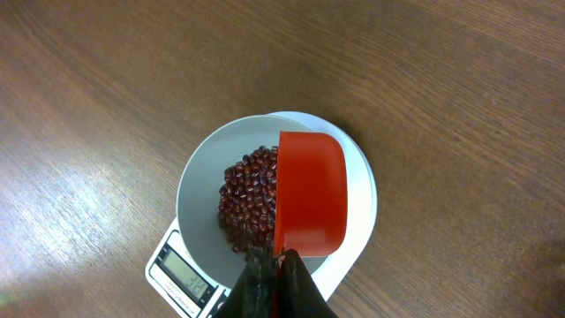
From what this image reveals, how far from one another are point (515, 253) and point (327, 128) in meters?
0.17

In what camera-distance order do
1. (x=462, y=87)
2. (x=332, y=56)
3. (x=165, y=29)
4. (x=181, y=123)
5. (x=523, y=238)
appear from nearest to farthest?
(x=523, y=238) → (x=462, y=87) → (x=332, y=56) → (x=181, y=123) → (x=165, y=29)

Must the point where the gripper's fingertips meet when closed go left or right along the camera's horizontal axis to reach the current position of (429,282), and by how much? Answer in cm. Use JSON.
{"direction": "right", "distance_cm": 12.2}

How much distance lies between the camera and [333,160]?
12.1 cm

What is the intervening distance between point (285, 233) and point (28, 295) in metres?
0.38

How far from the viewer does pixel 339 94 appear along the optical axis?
282mm

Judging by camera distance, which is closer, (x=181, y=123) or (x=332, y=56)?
(x=332, y=56)

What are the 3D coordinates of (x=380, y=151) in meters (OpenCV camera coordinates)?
(0.091, -0.006, 0.261)

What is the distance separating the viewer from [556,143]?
229 millimetres

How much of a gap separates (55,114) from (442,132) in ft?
1.49

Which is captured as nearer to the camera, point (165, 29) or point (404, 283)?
point (404, 283)

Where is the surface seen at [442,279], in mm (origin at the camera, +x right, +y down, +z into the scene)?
(132, 98, 230)

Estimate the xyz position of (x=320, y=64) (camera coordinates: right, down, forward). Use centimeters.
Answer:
(4.1, -9.5, 29.2)

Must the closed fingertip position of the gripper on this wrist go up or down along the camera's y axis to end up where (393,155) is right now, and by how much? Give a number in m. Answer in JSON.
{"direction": "up", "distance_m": 0.037}

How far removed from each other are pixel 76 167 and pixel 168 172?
13.0 centimetres

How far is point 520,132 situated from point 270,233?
223 millimetres

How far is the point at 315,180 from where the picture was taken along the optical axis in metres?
0.12

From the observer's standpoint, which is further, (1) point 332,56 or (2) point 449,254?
(1) point 332,56

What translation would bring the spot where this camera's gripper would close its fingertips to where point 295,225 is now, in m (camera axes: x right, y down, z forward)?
(0.006, -0.008, 0.018)

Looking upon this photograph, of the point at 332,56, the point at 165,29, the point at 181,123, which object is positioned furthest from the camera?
the point at 165,29

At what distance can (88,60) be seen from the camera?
1.231ft

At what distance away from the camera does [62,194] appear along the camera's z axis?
1.124 ft

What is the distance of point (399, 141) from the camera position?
0.26m

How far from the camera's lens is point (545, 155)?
22.9 centimetres

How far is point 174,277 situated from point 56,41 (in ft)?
1.23

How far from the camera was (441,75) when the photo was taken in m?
0.26

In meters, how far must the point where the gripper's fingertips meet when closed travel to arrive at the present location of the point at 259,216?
0.13
